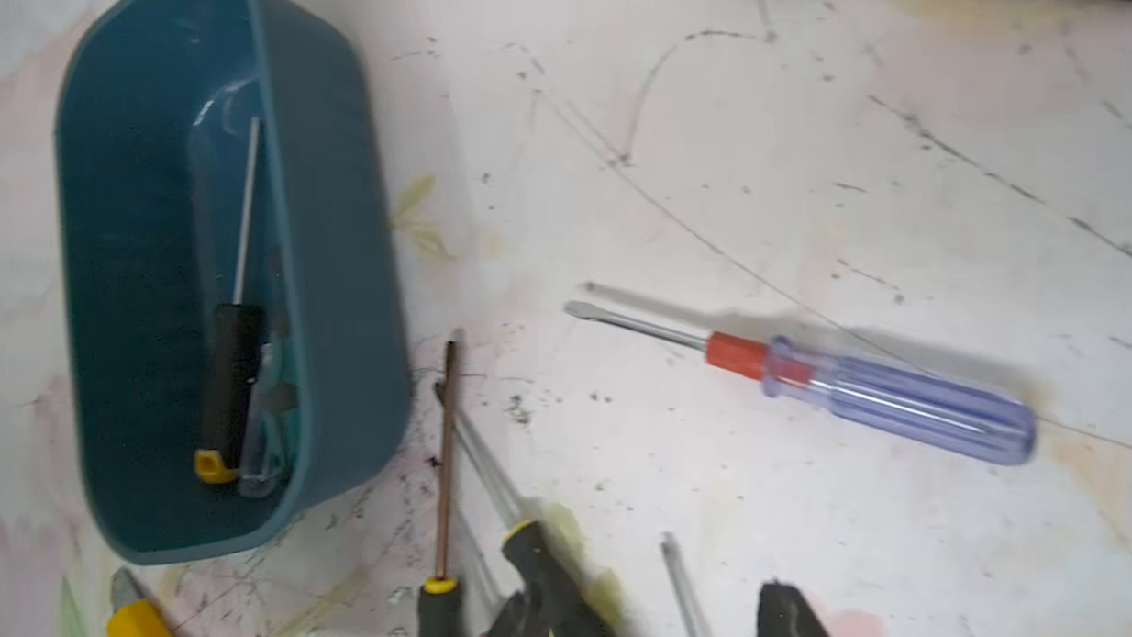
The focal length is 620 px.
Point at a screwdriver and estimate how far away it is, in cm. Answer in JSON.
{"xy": [976, 422], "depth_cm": 18.5}
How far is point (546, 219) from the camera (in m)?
0.27
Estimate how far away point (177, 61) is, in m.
0.33
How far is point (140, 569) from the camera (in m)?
0.38
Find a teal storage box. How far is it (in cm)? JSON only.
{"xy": [205, 55], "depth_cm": 33.4}
